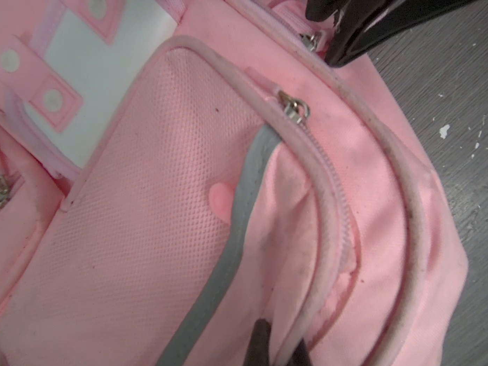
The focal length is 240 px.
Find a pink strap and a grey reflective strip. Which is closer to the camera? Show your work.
Pink strap: pixel (21, 70), depth ≈ 14.5 cm
Grey reflective strip: pixel (257, 147), depth ≈ 9.0 cm
Comparison: 9.0 < 14.5
Closer to the camera: grey reflective strip
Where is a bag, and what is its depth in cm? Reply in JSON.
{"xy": [180, 184], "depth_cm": 10.3}
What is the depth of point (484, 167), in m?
0.193
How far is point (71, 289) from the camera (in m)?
0.122
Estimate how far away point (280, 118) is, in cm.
8.9
